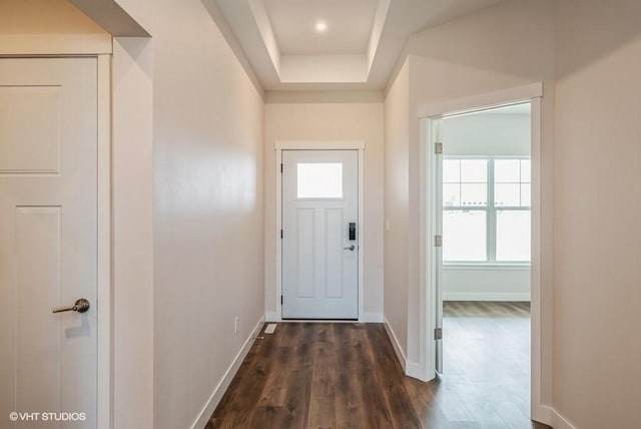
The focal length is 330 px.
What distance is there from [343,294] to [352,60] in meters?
2.77

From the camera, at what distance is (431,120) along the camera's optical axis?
105 inches

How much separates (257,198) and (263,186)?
1.23ft

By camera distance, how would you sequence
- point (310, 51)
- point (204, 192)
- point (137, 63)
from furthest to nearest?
point (310, 51) → point (204, 192) → point (137, 63)

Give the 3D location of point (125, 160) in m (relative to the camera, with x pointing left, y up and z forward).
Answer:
(0.86, 0.24, 1.44)

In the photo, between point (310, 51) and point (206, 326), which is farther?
point (310, 51)

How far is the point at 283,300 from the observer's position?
409 centimetres

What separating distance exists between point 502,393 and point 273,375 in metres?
1.79

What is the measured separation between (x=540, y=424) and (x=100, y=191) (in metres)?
2.89

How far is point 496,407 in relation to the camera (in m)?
2.31

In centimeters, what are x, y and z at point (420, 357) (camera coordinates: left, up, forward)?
(-81, -117, 268)

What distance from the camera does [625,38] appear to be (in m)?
1.60

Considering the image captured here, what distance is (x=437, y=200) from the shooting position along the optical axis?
268cm

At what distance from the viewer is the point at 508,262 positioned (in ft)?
16.4

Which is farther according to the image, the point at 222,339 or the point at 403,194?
the point at 403,194

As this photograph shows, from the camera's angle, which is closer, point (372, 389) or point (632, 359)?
point (632, 359)

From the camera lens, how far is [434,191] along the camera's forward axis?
266 cm

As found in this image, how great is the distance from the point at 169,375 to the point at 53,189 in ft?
3.39

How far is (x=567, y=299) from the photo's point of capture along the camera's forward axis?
1.99 metres

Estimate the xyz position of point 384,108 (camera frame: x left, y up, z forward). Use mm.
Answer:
(-774, 1287, 3990)

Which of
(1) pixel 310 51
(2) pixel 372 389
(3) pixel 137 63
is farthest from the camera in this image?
(1) pixel 310 51

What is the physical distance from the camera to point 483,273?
5.03 meters

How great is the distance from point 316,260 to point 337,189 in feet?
2.97
